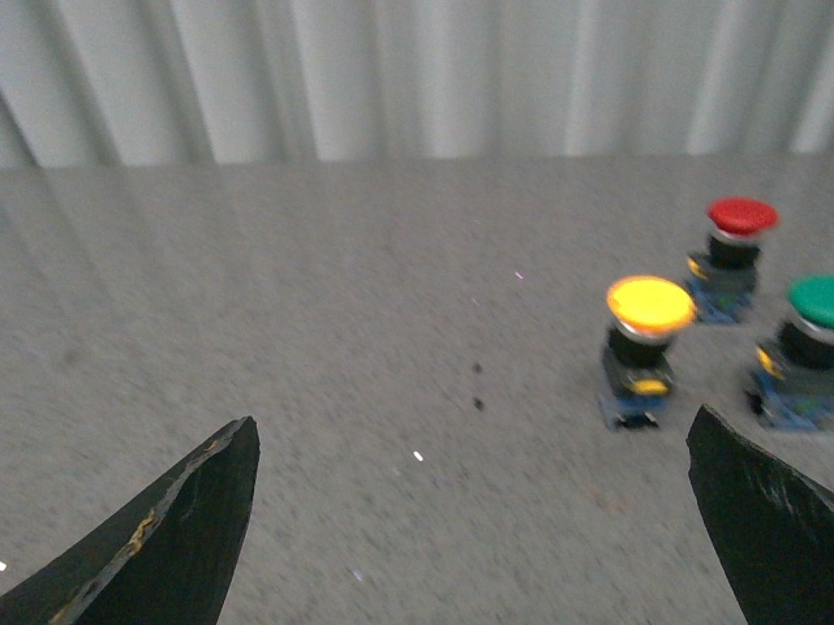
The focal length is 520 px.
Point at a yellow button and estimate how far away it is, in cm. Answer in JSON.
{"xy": [647, 302], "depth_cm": 24.5}
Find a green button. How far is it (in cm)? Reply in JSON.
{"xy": [812, 293], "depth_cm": 24.3}
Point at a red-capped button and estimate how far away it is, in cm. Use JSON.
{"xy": [736, 215], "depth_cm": 31.3}
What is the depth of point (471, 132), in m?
0.653
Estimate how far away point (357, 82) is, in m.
0.638
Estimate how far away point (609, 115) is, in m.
0.606
